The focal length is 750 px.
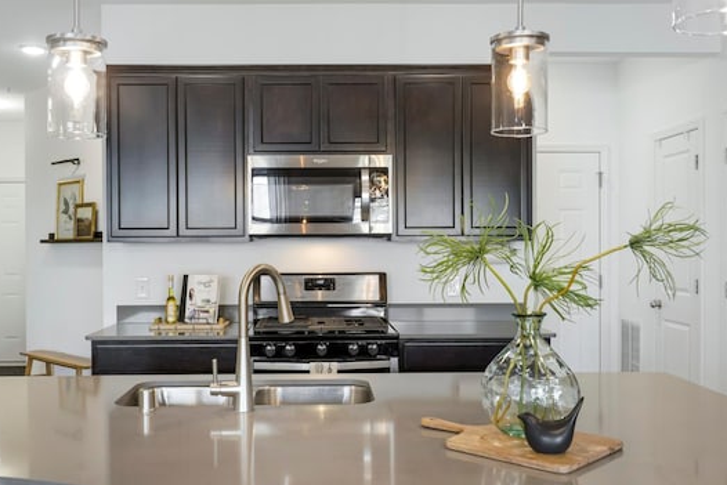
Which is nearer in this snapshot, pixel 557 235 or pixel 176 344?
pixel 176 344

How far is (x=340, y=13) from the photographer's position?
4241 millimetres

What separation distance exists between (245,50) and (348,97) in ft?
2.12

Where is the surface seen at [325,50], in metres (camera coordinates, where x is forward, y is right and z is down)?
(4.23, -0.21, -1.08)

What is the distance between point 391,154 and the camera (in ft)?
13.6

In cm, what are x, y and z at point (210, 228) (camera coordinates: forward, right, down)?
(411, -84, -8)

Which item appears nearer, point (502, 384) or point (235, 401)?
point (502, 384)

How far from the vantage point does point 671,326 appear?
5.17m

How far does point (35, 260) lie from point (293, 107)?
3433 millimetres

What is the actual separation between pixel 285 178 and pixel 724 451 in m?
2.84

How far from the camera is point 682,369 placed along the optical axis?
5003mm

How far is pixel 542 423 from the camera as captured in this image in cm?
158

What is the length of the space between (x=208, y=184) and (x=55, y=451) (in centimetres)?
262

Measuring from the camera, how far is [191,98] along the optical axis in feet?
13.5

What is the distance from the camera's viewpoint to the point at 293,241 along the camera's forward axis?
4.35 m

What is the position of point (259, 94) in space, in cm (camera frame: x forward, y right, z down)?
(412, -57, -81)

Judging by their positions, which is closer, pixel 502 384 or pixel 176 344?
pixel 502 384

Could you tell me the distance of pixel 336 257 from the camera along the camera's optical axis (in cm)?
437

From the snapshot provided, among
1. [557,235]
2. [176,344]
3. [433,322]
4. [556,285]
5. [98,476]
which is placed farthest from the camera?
[557,235]

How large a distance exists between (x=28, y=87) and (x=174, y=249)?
2.85m

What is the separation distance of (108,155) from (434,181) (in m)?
1.80

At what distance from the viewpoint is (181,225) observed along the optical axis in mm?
4104

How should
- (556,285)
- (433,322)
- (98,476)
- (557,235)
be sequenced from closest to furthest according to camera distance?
(98,476), (556,285), (433,322), (557,235)
